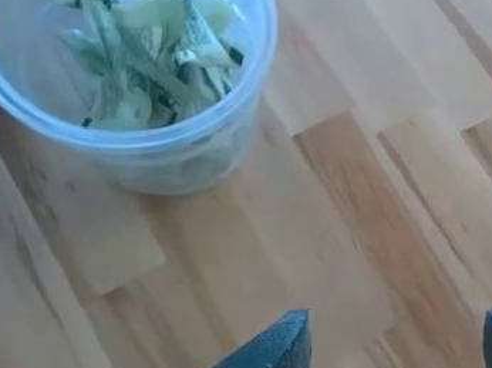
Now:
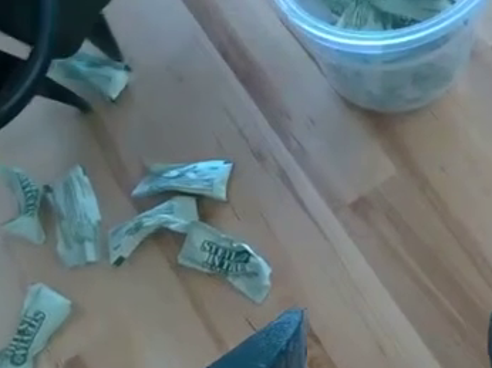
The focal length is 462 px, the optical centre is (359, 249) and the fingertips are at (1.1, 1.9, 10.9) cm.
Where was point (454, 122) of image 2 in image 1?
[239, 210]
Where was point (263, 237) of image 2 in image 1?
out of view
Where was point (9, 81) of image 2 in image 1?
out of view
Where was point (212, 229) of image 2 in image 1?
out of view
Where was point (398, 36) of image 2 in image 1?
[155, 136]
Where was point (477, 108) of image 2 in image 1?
[265, 199]
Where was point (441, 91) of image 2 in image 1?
[216, 180]
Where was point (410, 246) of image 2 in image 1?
[167, 351]
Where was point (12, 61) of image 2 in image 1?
out of view
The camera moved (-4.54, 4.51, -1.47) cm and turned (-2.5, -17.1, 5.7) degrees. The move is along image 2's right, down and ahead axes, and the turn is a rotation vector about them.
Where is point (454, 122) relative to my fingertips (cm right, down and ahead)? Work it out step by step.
In image 1: (239, 210)
Lens distortion: small
Without the rotation = (239, 210) rotated by (2.5, 17.1, -5.7) degrees = (375, 196)
Parallax in x = 375 - 454 = -79 px
Pixels from centre = 375 - 359 = 16 px
Depth = (focal length · move right - pixels from centre · move ahead) / parallax = (462 · (-4.54) - 16 · (-1.47)) / (-79) = (-2097.48 - (-23.52)) / (-79) = -2073.96 / (-79) = 26.3 cm
Right of the camera = (x - centre x) · depth / focal length = (454 - 359) · 26.3 / 462 = 5.4 cm
Down from the camera = (y - centre y) · depth / focal length = (122 - 249) · 26.3 / 462 = -7.2 cm
Offset = (right, down, depth) - fingertips = (5.4, -7.2, 26.3) - (1.1, 1.9, 10.9) = (4.3, -9.1, 15.4) cm
Between the fingers? no
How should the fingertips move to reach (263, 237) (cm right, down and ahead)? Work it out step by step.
In image 1: out of view, so can't triangulate
Depth by eye ≈ 26.3 cm
Right of the camera = (x - centre x) · depth / focal length = (263 - 359) · 26.3 / 462 = -5.5 cm
Down from the camera = (y - centre y) · depth / focal length = (237 - 249) · 26.3 / 462 = -0.7 cm
Offset = (right, down, depth) - fingertips = (-5.5, -0.7, 26.3) - (1.1, 1.9, 10.9) = (-6.6, -2.6, 15.4) cm
Between the fingers? no
